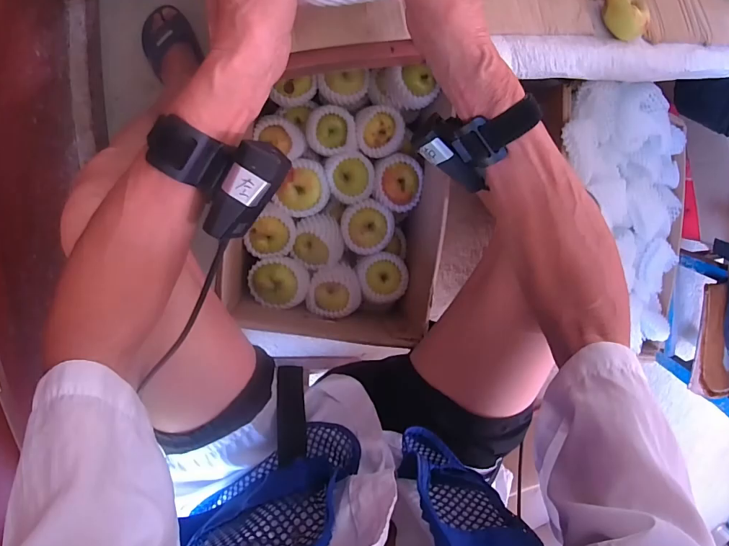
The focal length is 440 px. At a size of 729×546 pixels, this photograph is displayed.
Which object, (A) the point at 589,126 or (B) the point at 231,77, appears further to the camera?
(A) the point at 589,126

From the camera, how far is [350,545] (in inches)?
9.27

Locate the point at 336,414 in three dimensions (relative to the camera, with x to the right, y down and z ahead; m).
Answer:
(-0.028, 0.158, 0.476)

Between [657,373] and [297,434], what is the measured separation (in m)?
0.95

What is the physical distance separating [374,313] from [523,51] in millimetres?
458

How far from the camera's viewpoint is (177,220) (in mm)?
276

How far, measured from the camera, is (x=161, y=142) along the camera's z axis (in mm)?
249

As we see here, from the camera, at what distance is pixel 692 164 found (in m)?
0.71

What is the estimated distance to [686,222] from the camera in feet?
2.52

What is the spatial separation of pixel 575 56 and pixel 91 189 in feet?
1.51

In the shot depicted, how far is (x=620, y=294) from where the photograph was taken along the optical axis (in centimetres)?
31.1

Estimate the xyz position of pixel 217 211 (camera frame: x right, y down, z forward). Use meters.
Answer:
(-0.095, -0.039, 0.275)

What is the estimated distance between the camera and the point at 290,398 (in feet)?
1.58

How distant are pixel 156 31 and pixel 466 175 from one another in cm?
64.1

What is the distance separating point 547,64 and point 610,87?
235mm

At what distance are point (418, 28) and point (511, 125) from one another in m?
0.09

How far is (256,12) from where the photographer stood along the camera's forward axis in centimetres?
23.6

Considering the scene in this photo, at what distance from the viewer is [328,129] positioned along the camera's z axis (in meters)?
0.60

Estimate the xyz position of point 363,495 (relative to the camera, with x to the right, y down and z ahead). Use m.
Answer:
(0.004, 0.152, 0.275)
